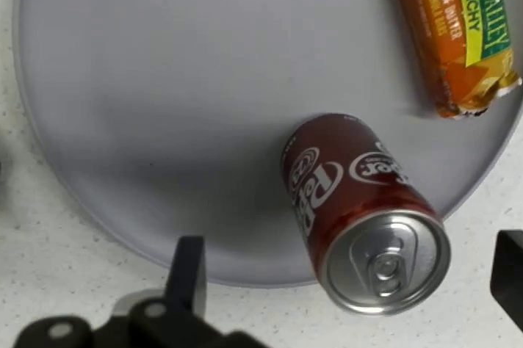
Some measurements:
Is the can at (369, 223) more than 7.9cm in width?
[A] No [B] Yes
A
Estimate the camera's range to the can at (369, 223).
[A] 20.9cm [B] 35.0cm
A
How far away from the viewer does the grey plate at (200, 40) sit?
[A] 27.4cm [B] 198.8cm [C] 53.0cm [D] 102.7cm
A
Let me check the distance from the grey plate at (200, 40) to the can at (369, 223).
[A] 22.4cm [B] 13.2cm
B
